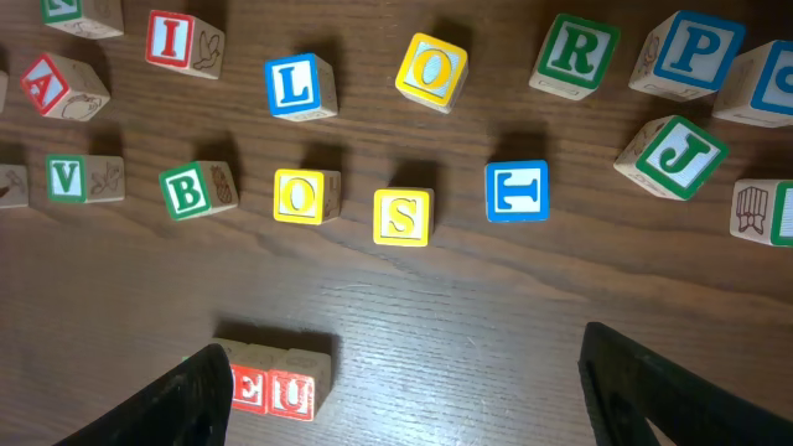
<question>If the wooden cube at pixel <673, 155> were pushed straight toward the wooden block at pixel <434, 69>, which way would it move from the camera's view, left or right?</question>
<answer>Left</answer>
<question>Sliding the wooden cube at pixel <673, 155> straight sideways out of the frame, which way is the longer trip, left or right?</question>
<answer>Left</answer>
